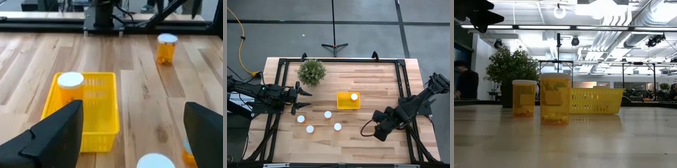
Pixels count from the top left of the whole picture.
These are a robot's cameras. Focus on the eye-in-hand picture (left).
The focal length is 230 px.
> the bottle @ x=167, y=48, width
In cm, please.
Best guess: 4.3cm.
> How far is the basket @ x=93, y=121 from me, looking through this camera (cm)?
Roughly 41.4cm from the viewpoint.
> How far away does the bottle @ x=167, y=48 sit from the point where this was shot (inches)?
Depth: 22.3in.
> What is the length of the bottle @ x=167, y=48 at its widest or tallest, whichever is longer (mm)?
77mm.
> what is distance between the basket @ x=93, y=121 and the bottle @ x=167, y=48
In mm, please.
That's roughly 266mm.
